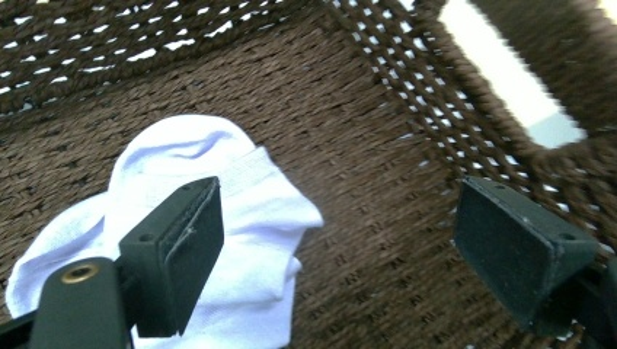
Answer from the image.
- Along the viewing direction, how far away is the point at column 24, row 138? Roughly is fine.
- 17 centimeters
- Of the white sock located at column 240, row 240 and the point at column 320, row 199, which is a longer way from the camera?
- the point at column 320, row 199
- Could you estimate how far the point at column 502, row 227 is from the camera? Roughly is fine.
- 8 centimeters
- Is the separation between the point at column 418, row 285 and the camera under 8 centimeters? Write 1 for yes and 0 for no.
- 0
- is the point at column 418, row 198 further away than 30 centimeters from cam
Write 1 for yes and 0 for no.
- 0
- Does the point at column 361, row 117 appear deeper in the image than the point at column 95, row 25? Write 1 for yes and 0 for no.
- 1
